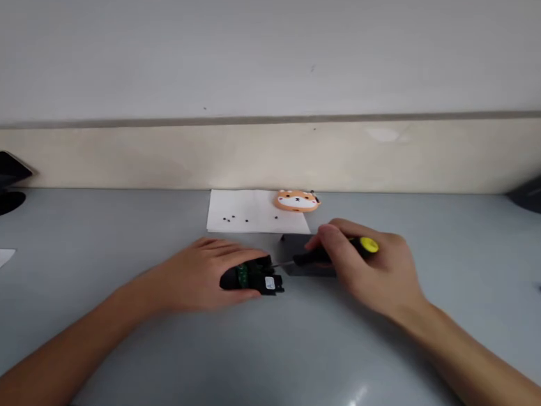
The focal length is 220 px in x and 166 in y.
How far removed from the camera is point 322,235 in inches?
8.82

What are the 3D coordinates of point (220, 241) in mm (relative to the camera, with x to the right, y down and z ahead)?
(-69, 71, 298)

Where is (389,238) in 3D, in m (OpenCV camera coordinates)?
(0.097, 0.039, 0.235)

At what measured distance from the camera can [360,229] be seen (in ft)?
0.77

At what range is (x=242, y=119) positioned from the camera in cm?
30.8

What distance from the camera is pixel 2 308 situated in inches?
8.32

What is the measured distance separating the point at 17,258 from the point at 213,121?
1.403ft

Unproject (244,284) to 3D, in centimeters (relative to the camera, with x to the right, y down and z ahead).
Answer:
(-3.6, 14.3, 30.2)

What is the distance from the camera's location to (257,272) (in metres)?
0.32

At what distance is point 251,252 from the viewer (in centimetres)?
29.2

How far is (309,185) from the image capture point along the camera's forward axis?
448mm

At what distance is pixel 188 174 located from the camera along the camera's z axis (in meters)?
0.38

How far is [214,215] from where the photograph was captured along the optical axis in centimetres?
38.1

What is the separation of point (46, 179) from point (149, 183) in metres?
0.22
